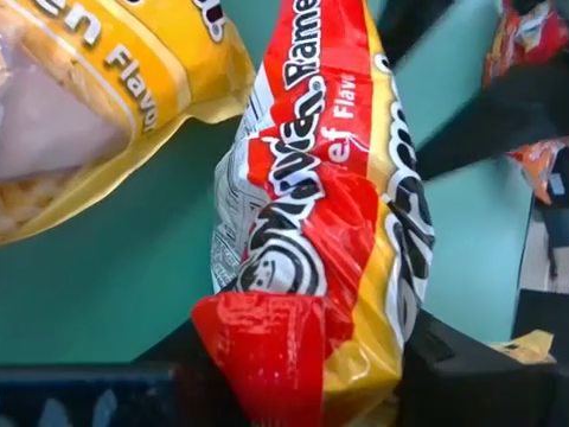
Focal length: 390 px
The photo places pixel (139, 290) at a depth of 10.9 cm.
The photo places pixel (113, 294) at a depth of 10.4 cm.
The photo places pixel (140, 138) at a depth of 8.6 cm.
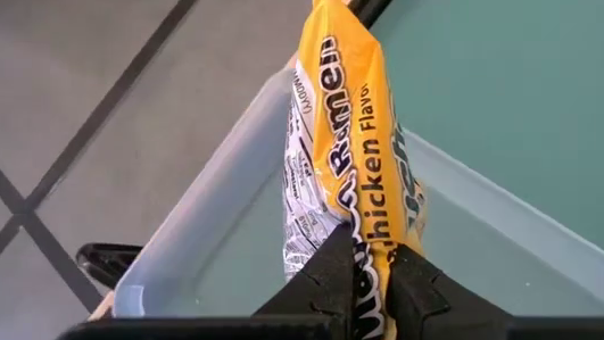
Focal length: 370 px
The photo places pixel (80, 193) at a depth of 122.8 cm.
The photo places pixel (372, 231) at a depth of 8.8 cm.
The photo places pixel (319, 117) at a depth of 10.6 cm.
